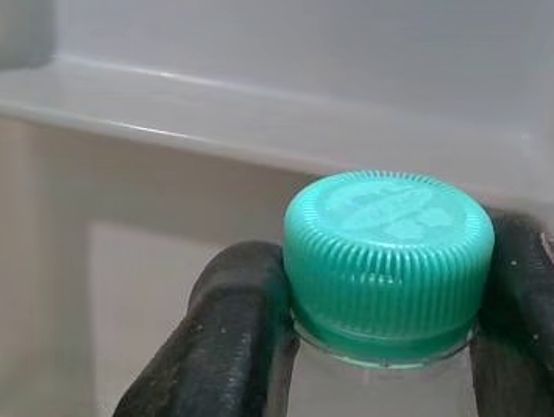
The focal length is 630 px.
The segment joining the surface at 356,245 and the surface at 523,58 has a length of 25.0 cm.
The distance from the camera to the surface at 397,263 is 7.7 cm.
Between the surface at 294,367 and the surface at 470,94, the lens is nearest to the surface at 294,367.
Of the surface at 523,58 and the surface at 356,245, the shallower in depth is the surface at 356,245.
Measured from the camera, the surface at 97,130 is 29.5 cm away.
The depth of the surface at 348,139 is 29.7 cm.
